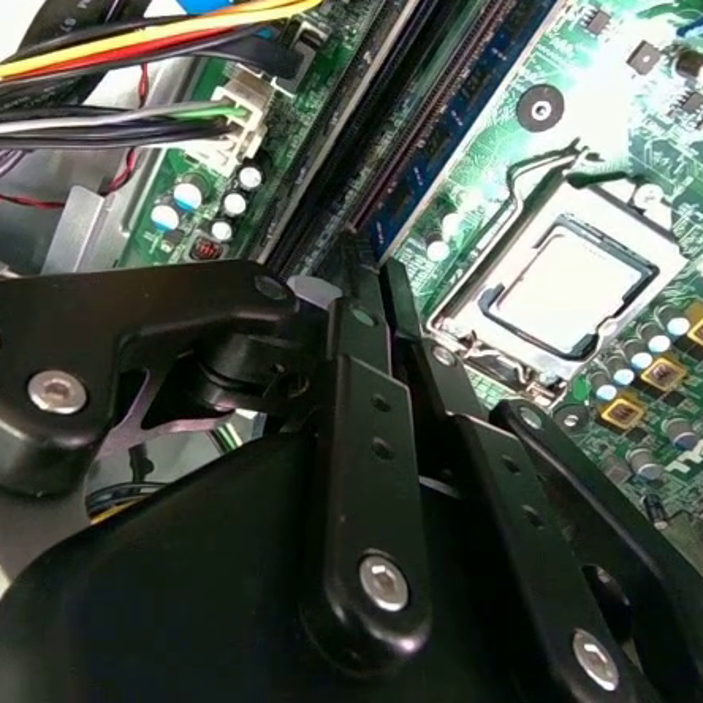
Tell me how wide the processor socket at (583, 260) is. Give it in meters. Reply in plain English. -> The width of the processor socket at (583, 260) is 0.065 m.
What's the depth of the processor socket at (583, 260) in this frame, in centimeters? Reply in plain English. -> The camera is separated from the processor socket at (583, 260) by 17.6 cm.
